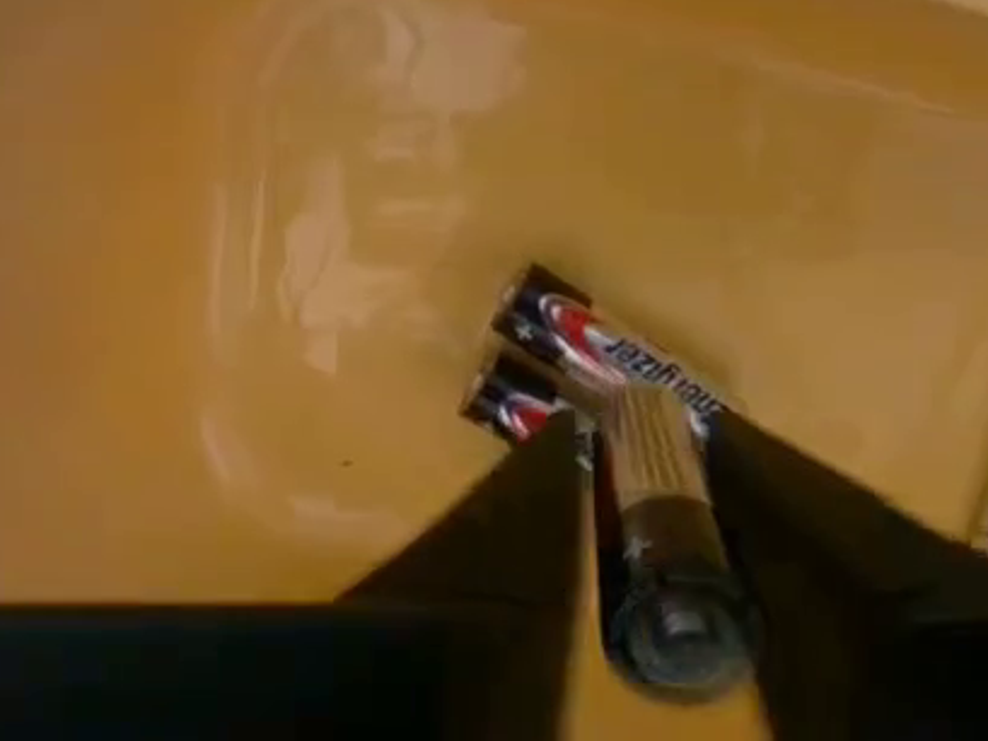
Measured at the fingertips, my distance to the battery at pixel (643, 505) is 2.8cm.
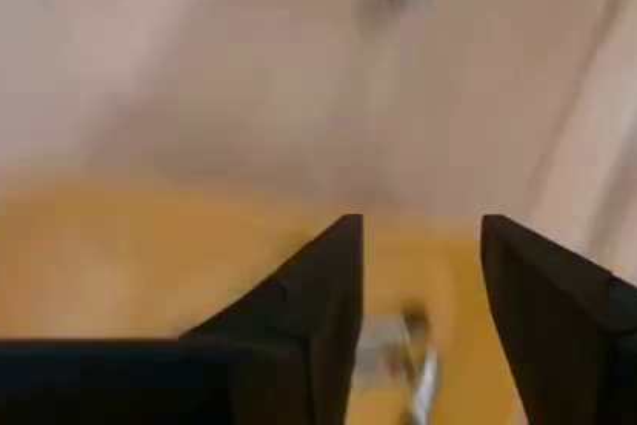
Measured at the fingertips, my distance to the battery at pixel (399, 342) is 14.6cm.
